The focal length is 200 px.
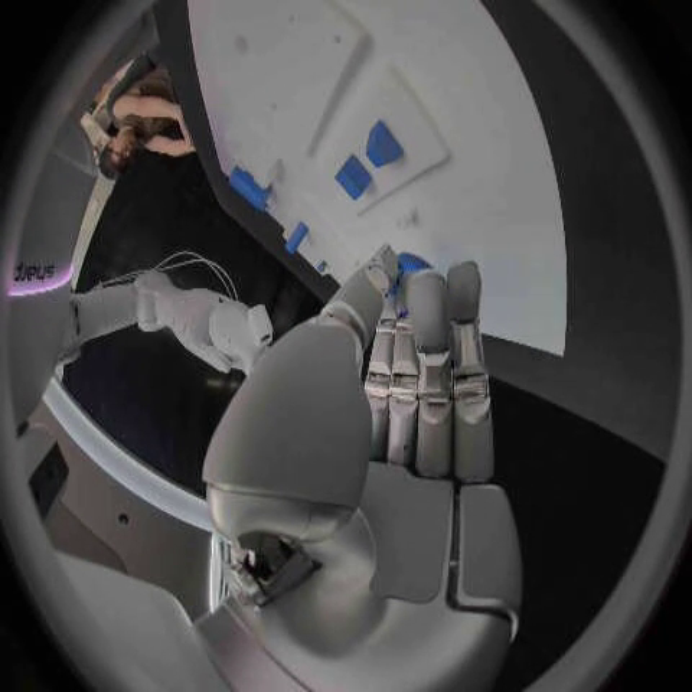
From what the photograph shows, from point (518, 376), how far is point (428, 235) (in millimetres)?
202

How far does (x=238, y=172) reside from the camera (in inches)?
8.10

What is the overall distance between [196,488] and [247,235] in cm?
140.2

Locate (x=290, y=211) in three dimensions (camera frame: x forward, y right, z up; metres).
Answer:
(0.252, -0.084, 0.155)

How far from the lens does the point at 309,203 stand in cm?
21.0

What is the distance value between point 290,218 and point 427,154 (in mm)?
240

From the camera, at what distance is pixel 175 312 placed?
29.2 cm

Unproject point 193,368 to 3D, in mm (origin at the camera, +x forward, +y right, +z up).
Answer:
(861, -832, -99)

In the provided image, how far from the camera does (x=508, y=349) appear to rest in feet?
0.61

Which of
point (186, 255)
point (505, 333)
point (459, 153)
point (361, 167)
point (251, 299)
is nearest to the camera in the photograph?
point (459, 153)

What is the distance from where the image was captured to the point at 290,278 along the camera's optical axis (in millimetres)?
827

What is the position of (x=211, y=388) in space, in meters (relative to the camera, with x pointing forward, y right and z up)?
(0.926, -0.764, -0.192)

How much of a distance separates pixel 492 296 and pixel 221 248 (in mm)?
800

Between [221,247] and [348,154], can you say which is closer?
[348,154]

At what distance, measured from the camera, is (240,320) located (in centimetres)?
29.3

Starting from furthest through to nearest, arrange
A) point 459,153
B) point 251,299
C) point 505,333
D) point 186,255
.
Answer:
point 251,299
point 186,255
point 505,333
point 459,153

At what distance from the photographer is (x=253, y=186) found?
21.6 centimetres

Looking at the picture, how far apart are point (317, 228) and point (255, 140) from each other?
119 millimetres

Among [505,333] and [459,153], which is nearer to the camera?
[459,153]

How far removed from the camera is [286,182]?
0.20m

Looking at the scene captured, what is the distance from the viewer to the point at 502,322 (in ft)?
0.52

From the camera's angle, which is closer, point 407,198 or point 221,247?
point 407,198

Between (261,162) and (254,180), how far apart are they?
48 millimetres
